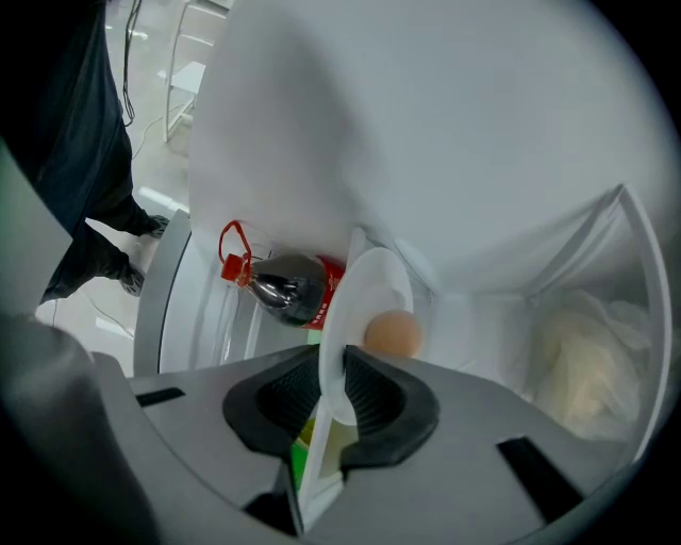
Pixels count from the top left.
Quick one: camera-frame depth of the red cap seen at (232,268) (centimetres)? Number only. 15.3
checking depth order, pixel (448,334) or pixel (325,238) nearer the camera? pixel (325,238)
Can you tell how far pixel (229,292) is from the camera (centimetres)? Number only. 28.7
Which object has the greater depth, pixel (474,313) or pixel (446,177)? pixel (474,313)
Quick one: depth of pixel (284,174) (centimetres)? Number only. 9.1
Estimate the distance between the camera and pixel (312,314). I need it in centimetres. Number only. 18.3
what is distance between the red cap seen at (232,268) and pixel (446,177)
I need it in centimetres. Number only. 19.7
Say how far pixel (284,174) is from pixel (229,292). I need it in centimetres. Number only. 29.3
